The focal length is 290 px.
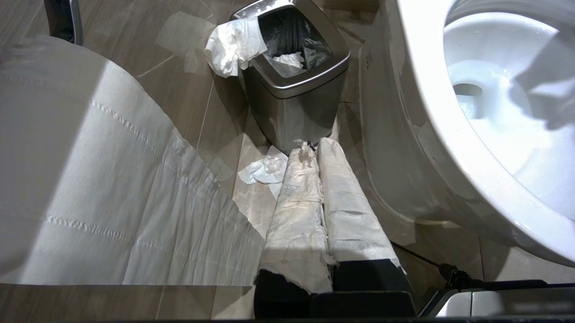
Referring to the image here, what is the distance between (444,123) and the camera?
0.345 m

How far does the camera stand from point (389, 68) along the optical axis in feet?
1.650

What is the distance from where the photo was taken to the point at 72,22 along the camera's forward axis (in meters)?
0.143

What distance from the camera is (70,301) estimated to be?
0.263 metres

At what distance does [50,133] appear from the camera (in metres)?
0.125

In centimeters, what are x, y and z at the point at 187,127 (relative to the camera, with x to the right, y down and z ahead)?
(-15.2, -6.0, 46.3)

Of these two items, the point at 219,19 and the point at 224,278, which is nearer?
the point at 224,278

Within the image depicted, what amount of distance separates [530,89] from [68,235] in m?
0.690

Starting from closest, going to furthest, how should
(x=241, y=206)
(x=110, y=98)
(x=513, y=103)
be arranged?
(x=110, y=98), (x=513, y=103), (x=241, y=206)

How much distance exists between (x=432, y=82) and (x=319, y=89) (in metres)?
0.234

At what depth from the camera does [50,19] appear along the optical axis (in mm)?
143

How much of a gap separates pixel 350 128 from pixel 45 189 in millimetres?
799

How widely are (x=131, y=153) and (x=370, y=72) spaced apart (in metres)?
0.760

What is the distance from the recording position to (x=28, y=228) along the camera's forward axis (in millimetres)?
114

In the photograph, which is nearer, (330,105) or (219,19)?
(219,19)

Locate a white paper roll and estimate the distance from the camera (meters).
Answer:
(90, 179), 0.136 meters

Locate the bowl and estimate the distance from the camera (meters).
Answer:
(490,121), 0.549 meters

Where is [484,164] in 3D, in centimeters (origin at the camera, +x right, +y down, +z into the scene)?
(22.3, -0.2, 32.4)

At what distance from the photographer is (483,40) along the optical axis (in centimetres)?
52.3
